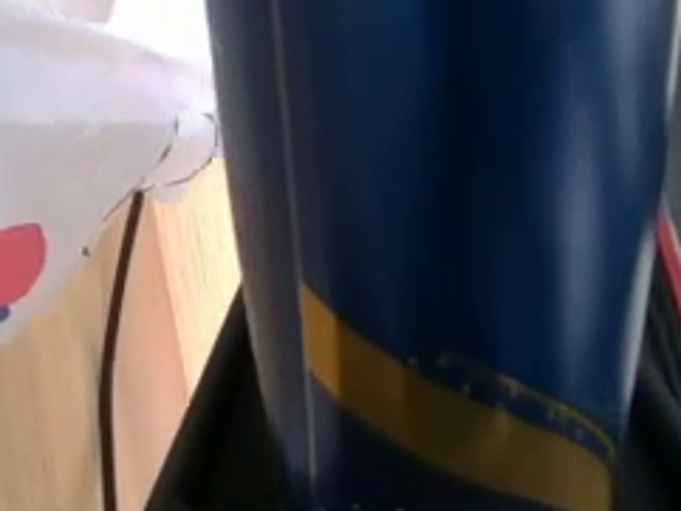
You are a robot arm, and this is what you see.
Report the depth value at the spot at pixel (38, 436). Answer: 29.7 cm
Does the spot at pixel (154, 88) or the spot at pixel (77, 436) sit farther from the camera? Answer: the spot at pixel (77, 436)
depth from camera for the spot at pixel (49, 94) Answer: 18.1 cm
Camera-to-spot at pixel (103, 337) range? Answer: 39.2 cm
